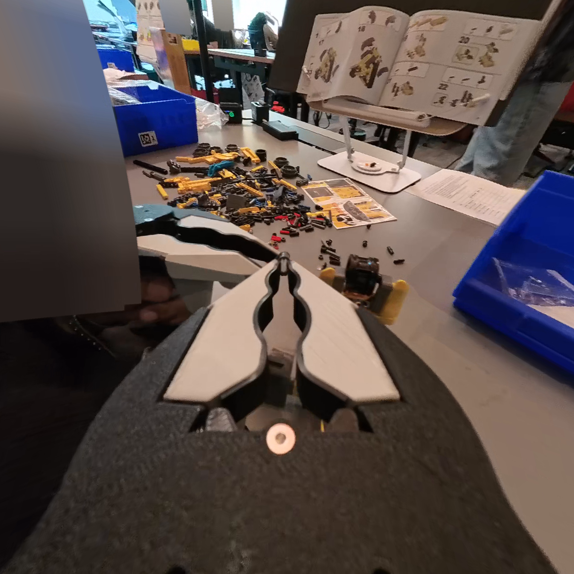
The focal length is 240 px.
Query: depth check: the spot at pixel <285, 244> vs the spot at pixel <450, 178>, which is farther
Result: I'd go with the spot at pixel <450, 178>.
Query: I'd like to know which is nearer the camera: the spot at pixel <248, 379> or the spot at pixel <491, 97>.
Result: The spot at pixel <248, 379> is the nearer one.
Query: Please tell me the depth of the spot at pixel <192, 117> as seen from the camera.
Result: It's about 63.6 cm away.
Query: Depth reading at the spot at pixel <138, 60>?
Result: I'd say 350.6 cm.
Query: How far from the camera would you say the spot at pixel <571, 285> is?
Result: The depth is 33.5 cm.
